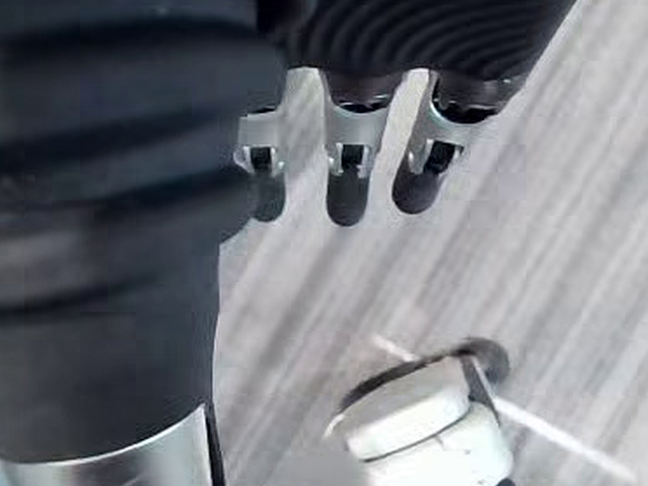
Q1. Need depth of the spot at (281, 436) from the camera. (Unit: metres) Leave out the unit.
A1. 0.570

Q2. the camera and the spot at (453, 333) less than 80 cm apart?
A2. Yes

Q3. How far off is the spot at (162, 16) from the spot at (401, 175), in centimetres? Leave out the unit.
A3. 15.4

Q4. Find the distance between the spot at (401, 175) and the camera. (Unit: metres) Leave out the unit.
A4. 0.201

